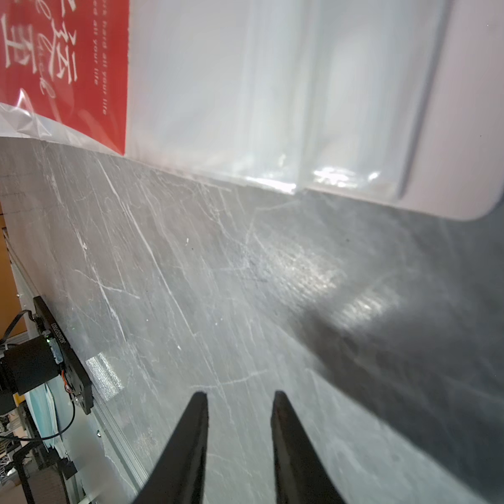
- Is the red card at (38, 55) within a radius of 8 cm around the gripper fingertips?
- No.
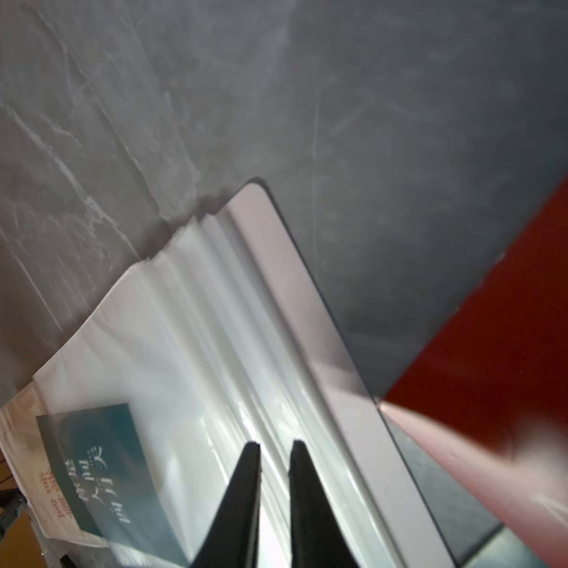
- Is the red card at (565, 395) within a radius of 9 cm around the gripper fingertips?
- Yes.
